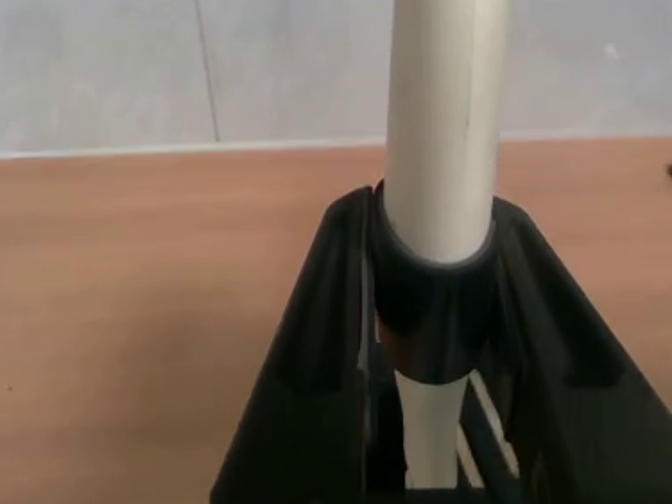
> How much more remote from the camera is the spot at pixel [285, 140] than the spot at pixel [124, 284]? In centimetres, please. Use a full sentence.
The distance from the camera to the spot at pixel [285, 140] exceeds that to the spot at pixel [124, 284] by 18.9 cm.
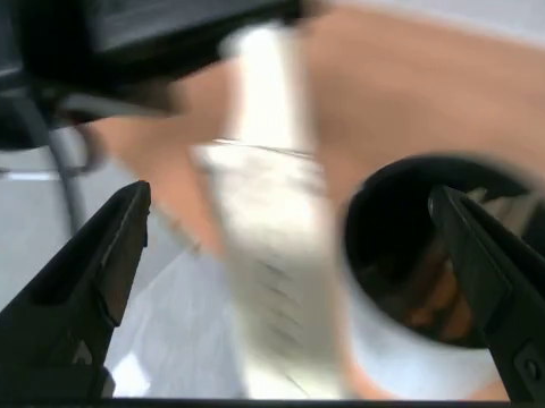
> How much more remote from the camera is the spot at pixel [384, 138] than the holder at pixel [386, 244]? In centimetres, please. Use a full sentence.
The distance from the camera to the spot at pixel [384, 138] exceeds that to the holder at pixel [386, 244] by 32.2 cm.
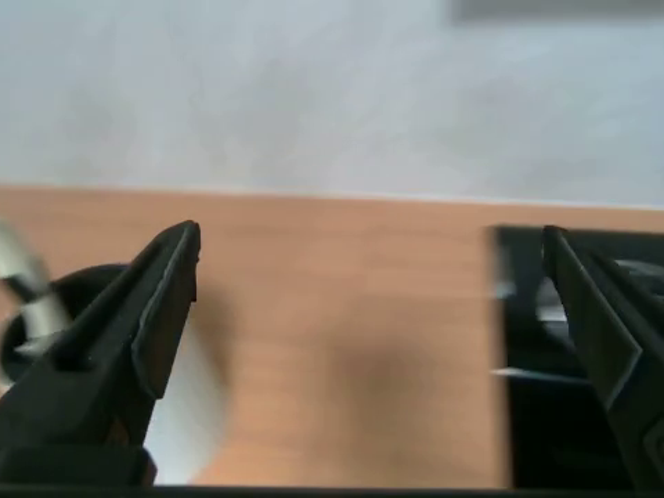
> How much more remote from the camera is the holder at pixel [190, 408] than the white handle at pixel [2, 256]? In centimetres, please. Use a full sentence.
The distance from the camera to the holder at pixel [190, 408] exceeds that to the white handle at pixel [2, 256] by 11.2 cm.
